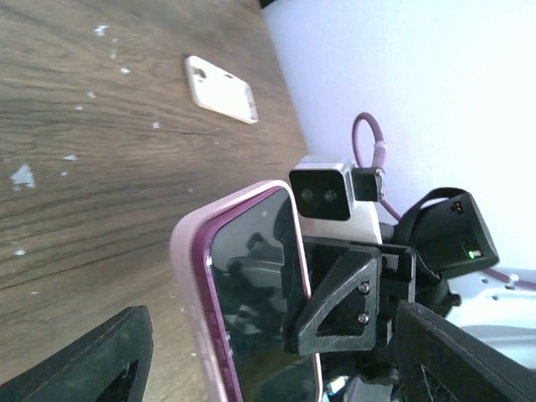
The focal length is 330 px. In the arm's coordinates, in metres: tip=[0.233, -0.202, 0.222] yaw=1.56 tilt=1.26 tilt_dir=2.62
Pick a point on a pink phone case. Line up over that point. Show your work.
Pink phone case: at (193, 236)
Where the gripper would land: left of the image
Error right in the image ≈ -0.005 m, after correcting for the viewing angle (in raw pixels, the point is right of the landing spot)
Error up in the image ≈ 0.035 m
Image right, in the arm's axes = (cos(yaw), sin(yaw)) = (cos(1.56), sin(1.56)) = (0.011, 1.000)
Image up, in the arm's axes = (-sin(yaw), cos(yaw)) = (-1.000, 0.011)
Move = error right × image right + error up × image up = -0.005 × (0.011, 1.000) + 0.035 × (-1.000, 0.011) = (-0.035, -0.005) m
Goal = tip + move = (0.233, -0.202) + (-0.035, -0.005) = (0.198, -0.207) m
Length of the move = √((-0.035)² + (-0.005)²) = 0.035 m
Already lined up (within 0.02 m)? 0.035 ≥ 0.02, so no
